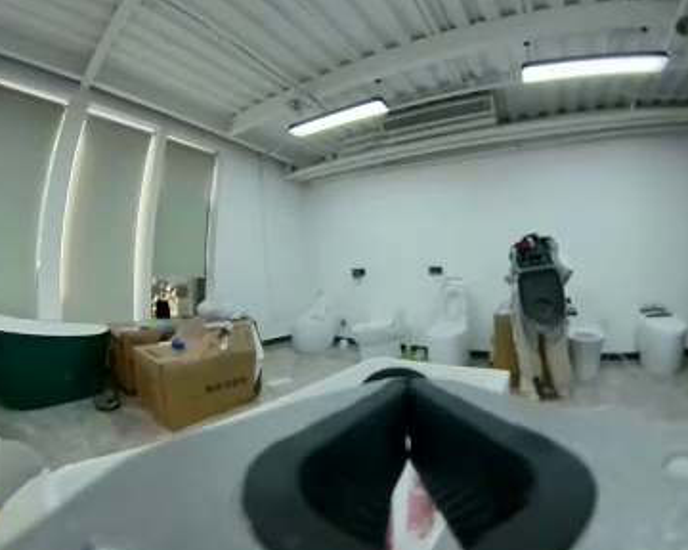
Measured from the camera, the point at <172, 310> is 3.1 meters away.
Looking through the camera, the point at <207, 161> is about 3.3 meters away.
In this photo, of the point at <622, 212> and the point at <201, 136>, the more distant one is the point at <201, 136>.
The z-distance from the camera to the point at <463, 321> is 2.8 meters.
